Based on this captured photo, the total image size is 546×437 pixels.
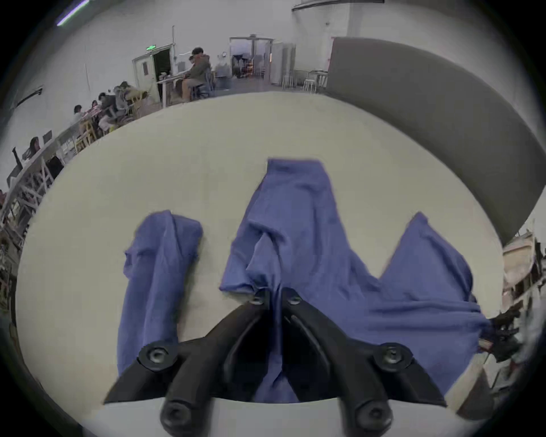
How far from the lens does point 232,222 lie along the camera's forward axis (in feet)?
0.59

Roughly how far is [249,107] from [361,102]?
0.72 metres

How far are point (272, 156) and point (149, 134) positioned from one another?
0.47m

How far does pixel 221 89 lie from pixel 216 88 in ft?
0.52

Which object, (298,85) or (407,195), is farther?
(298,85)

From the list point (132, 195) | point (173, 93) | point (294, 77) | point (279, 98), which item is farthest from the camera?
point (294, 77)

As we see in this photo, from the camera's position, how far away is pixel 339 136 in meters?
0.38

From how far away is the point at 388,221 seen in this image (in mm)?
204

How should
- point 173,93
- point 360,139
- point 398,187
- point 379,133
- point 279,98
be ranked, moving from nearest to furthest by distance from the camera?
point 398,187 → point 360,139 → point 379,133 → point 279,98 → point 173,93

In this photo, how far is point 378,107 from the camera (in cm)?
63.8

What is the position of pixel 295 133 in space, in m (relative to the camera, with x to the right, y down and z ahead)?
(0.055, -0.215, 0.366)

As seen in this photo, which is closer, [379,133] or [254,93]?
[379,133]

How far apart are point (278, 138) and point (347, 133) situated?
22.9cm

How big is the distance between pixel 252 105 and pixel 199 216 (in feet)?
1.92

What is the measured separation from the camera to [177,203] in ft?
0.67

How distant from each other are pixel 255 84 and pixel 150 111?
388.9cm

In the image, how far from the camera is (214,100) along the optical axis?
670 millimetres

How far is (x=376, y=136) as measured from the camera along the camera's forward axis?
0.43 meters

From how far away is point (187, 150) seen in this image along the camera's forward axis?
0.983 ft

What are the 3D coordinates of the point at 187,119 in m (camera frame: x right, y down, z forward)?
(-0.305, -0.352, 0.453)

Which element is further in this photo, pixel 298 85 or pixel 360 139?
pixel 298 85

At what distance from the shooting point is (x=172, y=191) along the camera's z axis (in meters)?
0.22

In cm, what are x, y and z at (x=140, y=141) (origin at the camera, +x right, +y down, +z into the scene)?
(-42.8, -25.1, 36.5)
